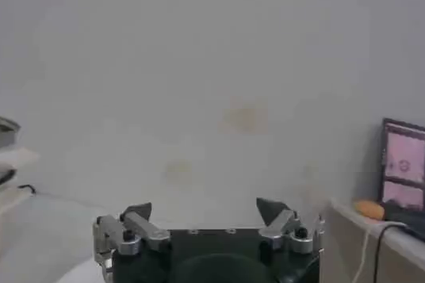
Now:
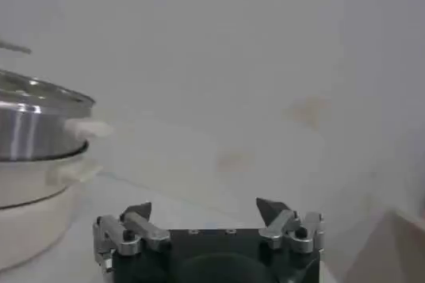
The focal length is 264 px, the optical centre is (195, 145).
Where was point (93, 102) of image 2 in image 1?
[18, 127]
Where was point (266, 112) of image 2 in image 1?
[204, 122]
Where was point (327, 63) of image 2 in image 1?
[256, 72]
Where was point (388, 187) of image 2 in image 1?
[321, 182]
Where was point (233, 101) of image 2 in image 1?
[172, 112]
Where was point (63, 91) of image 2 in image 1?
out of view
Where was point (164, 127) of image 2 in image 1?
[107, 142]
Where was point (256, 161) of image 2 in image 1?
[200, 168]
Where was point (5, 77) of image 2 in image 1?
out of view
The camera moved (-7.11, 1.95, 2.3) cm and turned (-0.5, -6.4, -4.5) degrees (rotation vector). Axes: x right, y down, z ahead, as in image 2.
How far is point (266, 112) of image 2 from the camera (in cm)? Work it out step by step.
Same point in image 1: (204, 122)
Lens distortion: small
Without the rotation = (204, 122) rotated by (0.5, 6.4, 4.5) degrees = (236, 121)
Disparity in x = 236 - 266 = -30 px
Pixels from centre = 236 - 195 = 41 px
Depth = (focal length * move right - pixels from centre * move ahead) / disparity = (264 * (-7.11) - 41 * 2.3) / (-30) = (-1877.04 - 94.3) / (-30) = -1971.34 / (-30) = 65.7 cm
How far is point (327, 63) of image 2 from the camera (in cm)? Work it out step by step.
Same point in image 1: (256, 72)
Lens distortion: small
Without the rotation = (256, 72) rotated by (0.5, 6.4, 4.5) degrees = (294, 73)
Disparity in x = 294 - 327 = -33 px
Pixels from centre = 294 - 195 = 99 px
Depth = (focal length * move right - pixels from centre * move ahead) / disparity = (264 * (-7.11) - 99 * 2.3) / (-33) = (-1877.04 - 227.7) / (-33) = -2104.74 / (-33) = 63.8 cm
